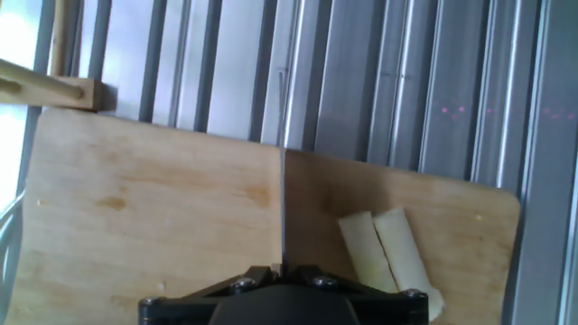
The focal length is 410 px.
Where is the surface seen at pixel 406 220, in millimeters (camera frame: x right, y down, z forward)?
(80, 43, 283)

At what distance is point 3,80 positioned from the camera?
10.73 inches

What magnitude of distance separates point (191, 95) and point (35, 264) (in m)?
0.16

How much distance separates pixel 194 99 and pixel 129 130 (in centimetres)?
5.0

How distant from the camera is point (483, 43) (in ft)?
0.97

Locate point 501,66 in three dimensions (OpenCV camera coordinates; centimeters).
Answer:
(15.2, -6.7, 29.6)

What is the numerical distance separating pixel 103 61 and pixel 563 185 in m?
0.34

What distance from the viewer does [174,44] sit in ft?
0.96

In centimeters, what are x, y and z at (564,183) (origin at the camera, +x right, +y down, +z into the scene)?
(19.7, 1.8, 29.5)

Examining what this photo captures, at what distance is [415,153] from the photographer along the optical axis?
29.4 centimetres

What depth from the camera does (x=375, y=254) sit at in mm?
276

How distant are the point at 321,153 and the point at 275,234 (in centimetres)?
6.6

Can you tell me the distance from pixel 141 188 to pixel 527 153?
27.6cm

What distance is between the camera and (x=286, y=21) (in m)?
0.29

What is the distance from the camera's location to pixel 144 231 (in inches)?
11.28

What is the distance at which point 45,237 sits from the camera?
28.6cm

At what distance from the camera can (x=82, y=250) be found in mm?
286

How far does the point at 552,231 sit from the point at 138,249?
295mm
